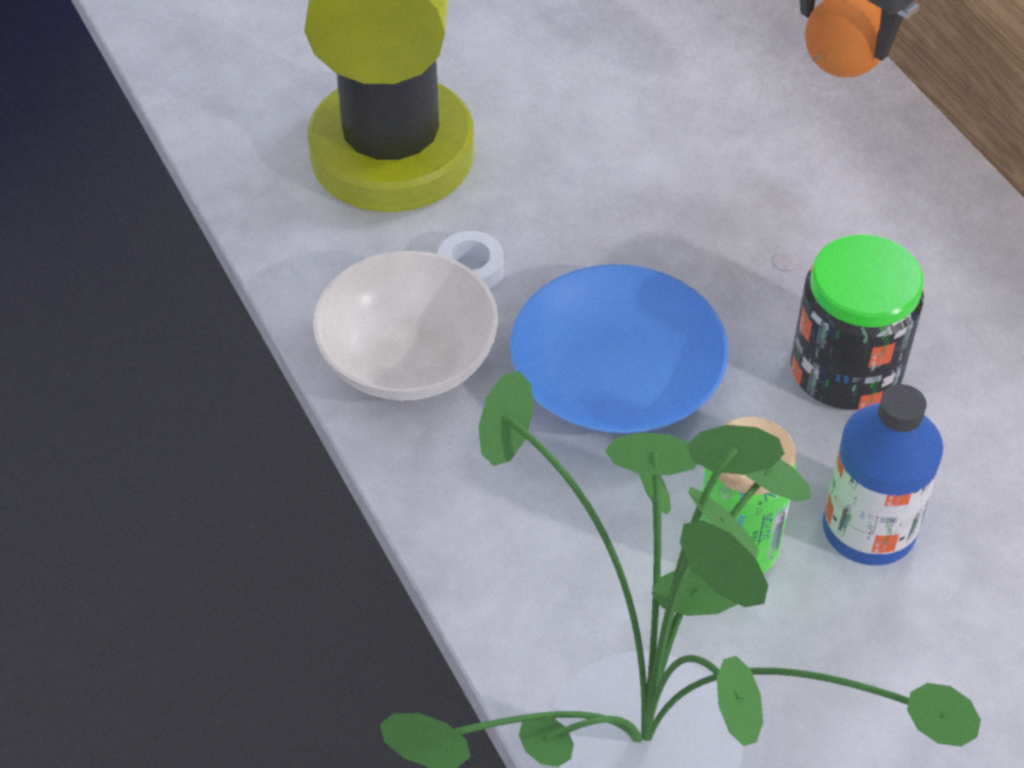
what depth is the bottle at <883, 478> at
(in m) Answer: 1.22 m
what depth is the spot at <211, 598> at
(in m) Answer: 2.08 m
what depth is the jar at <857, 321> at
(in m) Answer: 1.30 m
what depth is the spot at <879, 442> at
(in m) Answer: 1.22 m
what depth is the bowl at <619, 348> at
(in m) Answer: 1.42 m
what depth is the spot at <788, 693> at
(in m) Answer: 1.23 m
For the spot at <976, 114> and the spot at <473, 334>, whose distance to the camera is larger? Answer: The spot at <976, 114>
